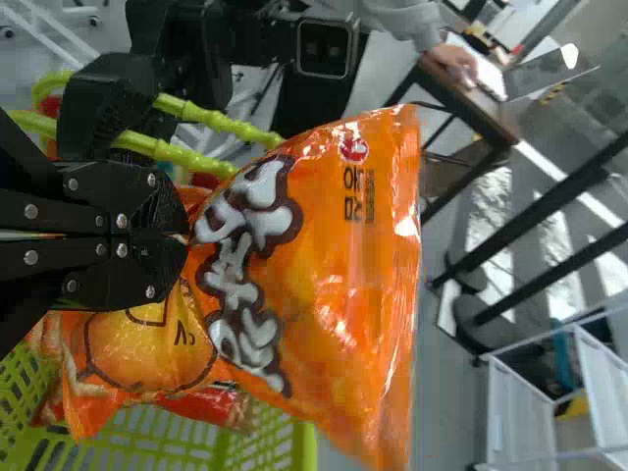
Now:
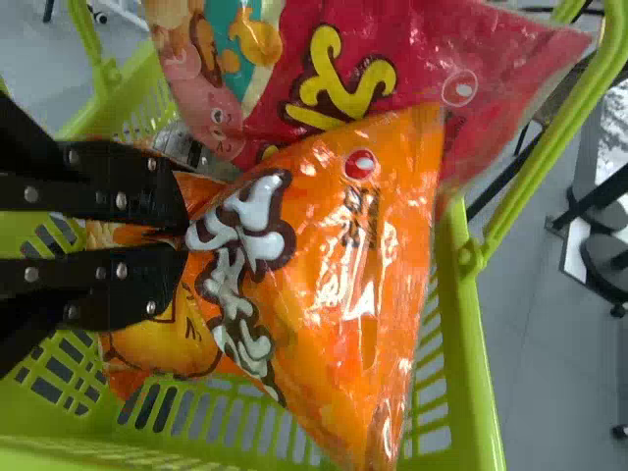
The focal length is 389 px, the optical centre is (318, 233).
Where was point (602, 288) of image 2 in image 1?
[467, 342]
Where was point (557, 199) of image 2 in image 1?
[437, 262]
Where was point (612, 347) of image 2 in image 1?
[472, 394]
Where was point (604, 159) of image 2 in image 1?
[473, 229]
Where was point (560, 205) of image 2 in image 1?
[439, 268]
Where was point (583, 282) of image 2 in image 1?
[452, 336]
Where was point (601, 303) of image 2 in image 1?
[465, 355]
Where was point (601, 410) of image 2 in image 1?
[461, 450]
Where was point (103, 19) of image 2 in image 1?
[8, 36]
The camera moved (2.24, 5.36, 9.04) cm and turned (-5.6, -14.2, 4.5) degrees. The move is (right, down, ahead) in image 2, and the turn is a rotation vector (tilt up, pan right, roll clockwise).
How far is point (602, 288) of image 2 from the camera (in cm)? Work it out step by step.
In image 1: (467, 342)
Lens distortion: small
Without the rotation = (467, 342) rotated by (5.6, 14.2, -4.5) degrees = (595, 297)
Parallax in y = 297 - 288 = 9 px, too small to triangulate
Depth ≈ 161.6 cm
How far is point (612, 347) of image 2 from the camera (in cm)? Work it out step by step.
In image 1: (472, 394)
Lens distortion: small
Without the rotation = (472, 394) rotated by (5.6, 14.2, -4.5) degrees = (603, 353)
Parallax in x = 603 - 612 = -9 px, too small to triangulate
Depth ≈ 146.1 cm
